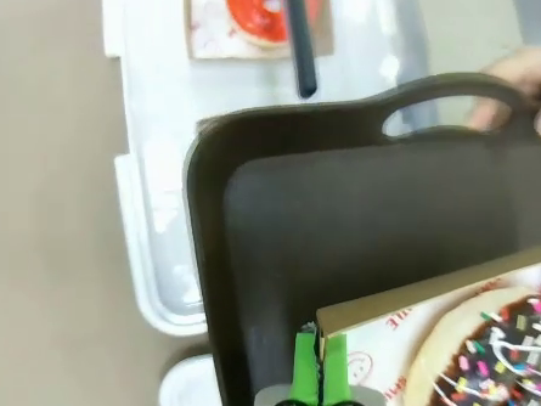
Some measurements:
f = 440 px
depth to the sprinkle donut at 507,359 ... 18.2 centimetres
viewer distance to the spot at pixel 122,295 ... 42.5 centimetres
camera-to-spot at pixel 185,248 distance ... 42.7 centimetres
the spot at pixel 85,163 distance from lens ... 41.6 centimetres
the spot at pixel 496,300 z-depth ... 18.6 centimetres
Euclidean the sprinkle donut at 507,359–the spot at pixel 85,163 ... 39.7 centimetres
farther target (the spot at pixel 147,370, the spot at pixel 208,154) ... the spot at pixel 147,370
